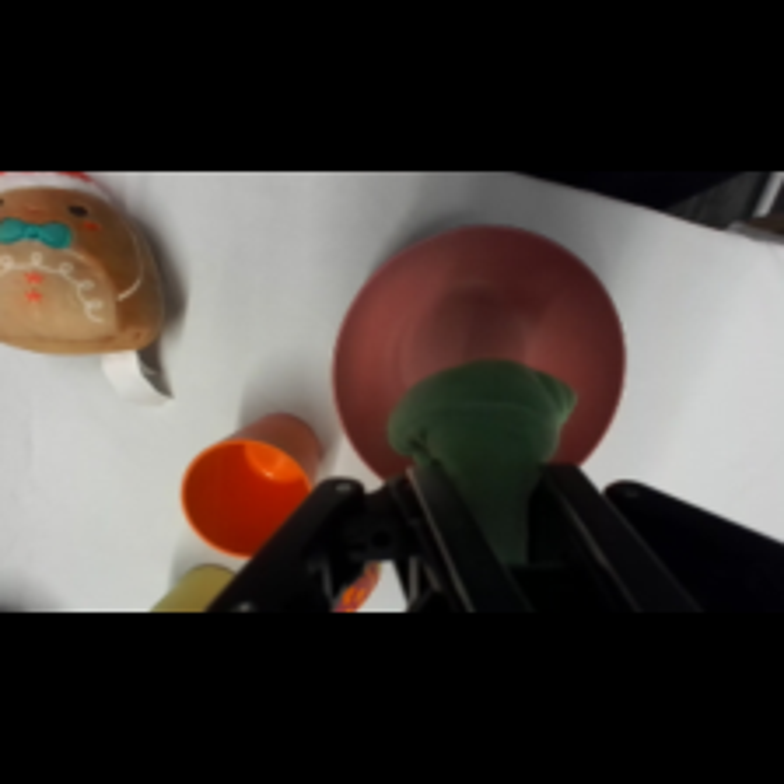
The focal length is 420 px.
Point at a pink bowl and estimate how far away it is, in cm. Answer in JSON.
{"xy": [460, 299], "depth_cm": 29.5}
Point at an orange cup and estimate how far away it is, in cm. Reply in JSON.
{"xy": [239, 495], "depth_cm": 30.0}
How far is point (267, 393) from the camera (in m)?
0.316
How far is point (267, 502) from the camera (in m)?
0.309
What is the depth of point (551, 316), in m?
0.283
